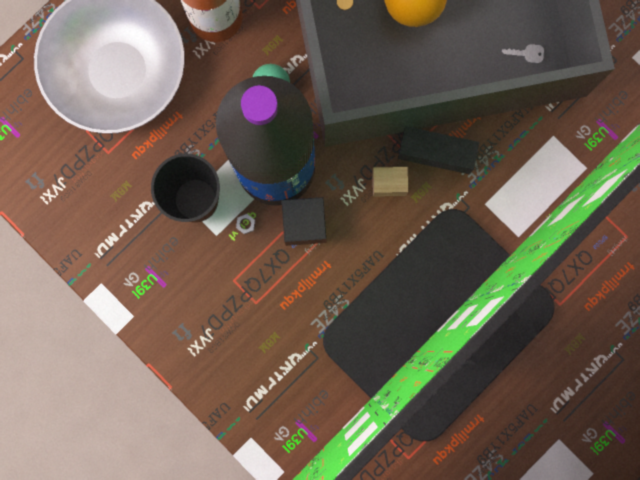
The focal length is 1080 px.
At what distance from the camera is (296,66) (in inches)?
48.03

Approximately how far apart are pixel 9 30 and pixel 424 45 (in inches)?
45.62

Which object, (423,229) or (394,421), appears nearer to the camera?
(394,421)

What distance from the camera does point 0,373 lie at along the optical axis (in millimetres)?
2035

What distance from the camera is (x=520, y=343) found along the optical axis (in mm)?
1177

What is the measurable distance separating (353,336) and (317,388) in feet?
0.229

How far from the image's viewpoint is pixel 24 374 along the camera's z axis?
6.677 ft

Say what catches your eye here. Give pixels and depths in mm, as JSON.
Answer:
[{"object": "cup", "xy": [186, 188], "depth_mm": 1202}, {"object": "block", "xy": [438, 150], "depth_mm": 1175}]

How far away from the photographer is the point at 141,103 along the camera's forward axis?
3.966 feet

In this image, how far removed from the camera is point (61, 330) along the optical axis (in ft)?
6.703

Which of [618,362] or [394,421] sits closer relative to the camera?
[394,421]

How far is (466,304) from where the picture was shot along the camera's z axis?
3.297ft

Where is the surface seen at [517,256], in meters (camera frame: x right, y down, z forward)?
(0.177, 0.015, 0.965)

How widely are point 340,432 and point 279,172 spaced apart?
25.0 centimetres

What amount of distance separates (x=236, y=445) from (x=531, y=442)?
322mm

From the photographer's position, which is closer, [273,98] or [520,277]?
[520,277]

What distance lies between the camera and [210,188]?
3.944 feet

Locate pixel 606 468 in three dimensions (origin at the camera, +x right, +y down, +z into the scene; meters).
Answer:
(0.312, 0.248, 1.172)
